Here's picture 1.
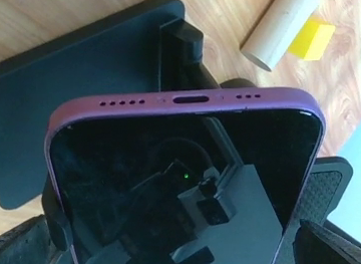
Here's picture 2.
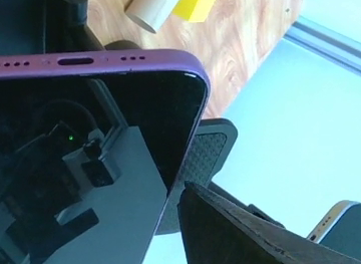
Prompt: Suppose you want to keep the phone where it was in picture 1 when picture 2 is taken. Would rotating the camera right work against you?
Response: Yes

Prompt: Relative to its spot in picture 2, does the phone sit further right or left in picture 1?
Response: Right

